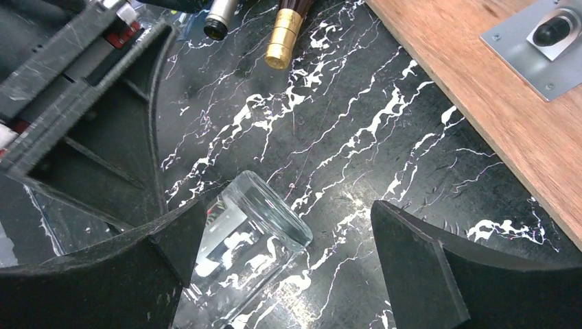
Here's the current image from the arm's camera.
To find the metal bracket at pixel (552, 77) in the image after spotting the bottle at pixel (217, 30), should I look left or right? Right.
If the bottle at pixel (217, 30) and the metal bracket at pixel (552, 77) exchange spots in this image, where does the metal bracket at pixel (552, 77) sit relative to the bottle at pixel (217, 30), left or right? Left.
